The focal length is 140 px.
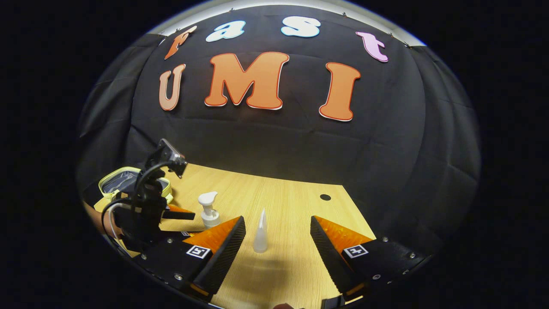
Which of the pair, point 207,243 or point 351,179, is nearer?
point 207,243

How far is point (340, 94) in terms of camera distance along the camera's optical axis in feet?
1.56

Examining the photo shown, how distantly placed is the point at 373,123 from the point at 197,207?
85.7 cm

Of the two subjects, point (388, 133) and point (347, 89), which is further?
point (388, 133)

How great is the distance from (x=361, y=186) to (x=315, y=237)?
0.74m

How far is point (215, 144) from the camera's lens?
64.7cm

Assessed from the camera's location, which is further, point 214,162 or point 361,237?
point 214,162

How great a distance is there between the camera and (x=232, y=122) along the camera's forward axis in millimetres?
579

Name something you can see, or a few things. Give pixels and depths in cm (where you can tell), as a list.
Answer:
- tube (260,232)
- pump bottle (209,210): 25.2 cm
- suitcase (113,182)

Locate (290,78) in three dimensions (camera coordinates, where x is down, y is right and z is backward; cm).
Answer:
(-36.8, 6.3, -46.8)

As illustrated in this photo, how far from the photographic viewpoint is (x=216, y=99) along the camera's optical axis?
0.53m

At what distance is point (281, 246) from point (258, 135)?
50.1 cm

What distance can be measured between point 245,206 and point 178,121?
0.61 metres

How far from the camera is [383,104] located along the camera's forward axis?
0.46 m

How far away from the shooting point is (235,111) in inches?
21.73

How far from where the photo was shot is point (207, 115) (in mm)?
569

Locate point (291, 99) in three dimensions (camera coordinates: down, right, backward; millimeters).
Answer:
(-273, 70, -509)

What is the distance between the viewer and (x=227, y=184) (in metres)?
0.60
